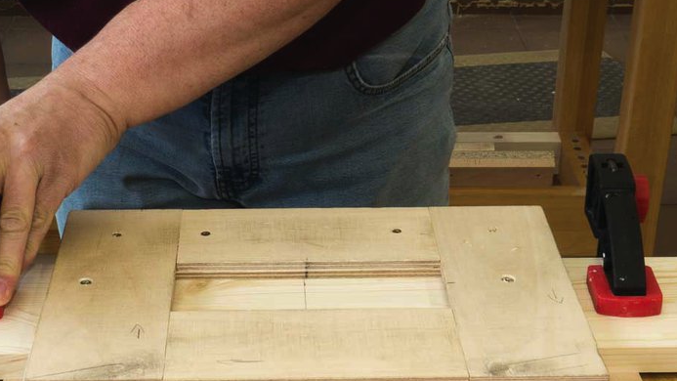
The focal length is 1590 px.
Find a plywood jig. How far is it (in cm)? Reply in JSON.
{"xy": [332, 340], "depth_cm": 87.9}
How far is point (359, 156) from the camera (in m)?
1.140
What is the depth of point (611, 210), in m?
0.954
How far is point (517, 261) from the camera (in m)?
0.947
